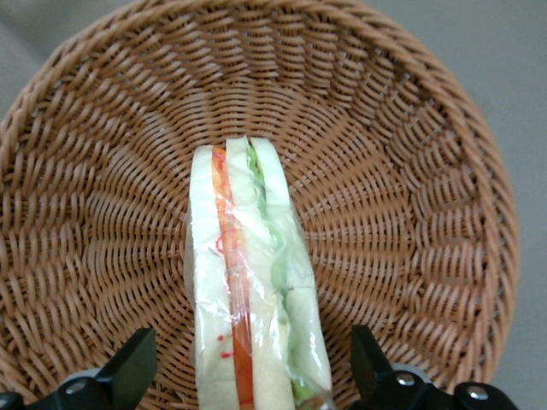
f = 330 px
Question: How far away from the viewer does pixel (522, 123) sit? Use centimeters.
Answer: 22.9 cm

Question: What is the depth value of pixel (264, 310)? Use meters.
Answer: 0.119 m

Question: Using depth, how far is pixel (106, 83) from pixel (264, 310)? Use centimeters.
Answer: 17.0 cm

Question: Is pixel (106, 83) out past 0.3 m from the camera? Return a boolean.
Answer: false

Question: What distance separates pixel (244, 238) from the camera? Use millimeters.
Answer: 137 mm

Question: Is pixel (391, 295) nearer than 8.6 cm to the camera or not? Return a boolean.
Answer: false

